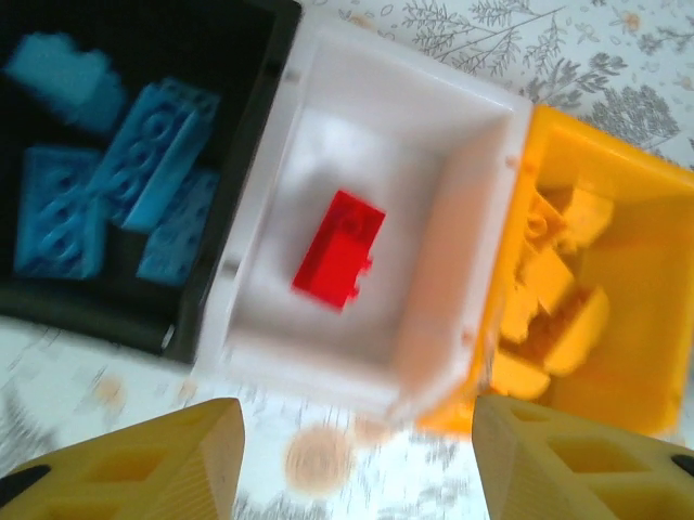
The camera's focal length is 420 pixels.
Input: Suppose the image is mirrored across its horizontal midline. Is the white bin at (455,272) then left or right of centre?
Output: right
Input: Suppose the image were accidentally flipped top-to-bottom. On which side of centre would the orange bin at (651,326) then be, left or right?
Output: right
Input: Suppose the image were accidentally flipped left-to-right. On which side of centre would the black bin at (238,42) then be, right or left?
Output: right
